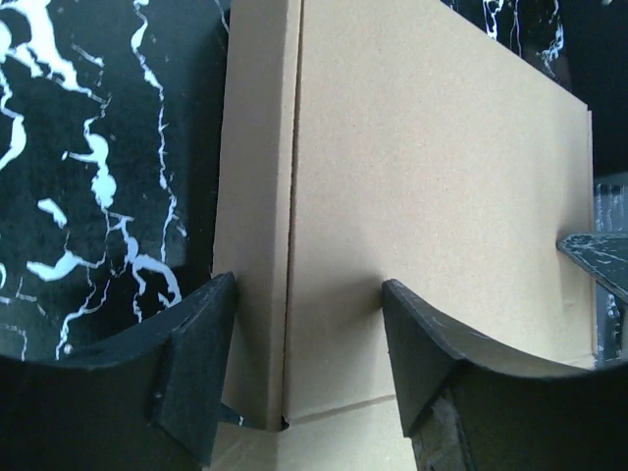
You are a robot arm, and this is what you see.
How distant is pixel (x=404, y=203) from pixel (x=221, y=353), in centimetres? approx 9.1 cm
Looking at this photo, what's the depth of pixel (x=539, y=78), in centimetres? Close to 23.3 cm.
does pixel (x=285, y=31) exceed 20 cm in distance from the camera nope
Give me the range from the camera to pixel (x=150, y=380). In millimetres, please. I'd say 78 mm.
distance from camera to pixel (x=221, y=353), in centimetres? Looks like 13.0 cm.
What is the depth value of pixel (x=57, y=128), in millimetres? Somewhere near 142 mm.
